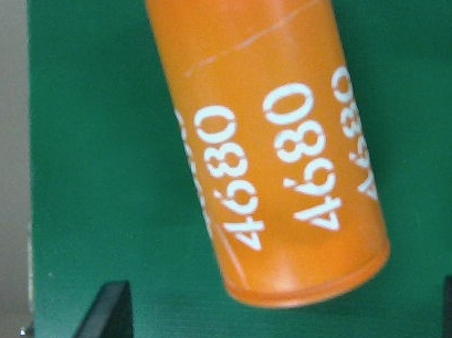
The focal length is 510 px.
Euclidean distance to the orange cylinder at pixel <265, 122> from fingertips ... 6.9 centimeters
